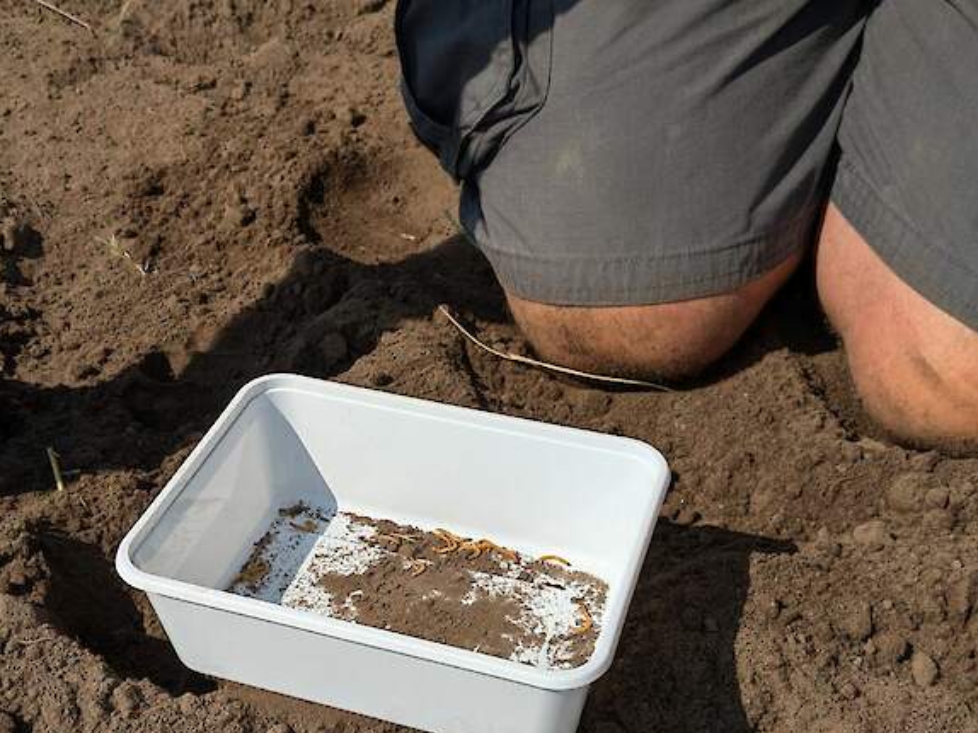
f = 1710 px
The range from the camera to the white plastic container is 63.6 cm.
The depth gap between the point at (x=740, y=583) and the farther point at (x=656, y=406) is 9.2 cm.
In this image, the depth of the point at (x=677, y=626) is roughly 58.5 cm.
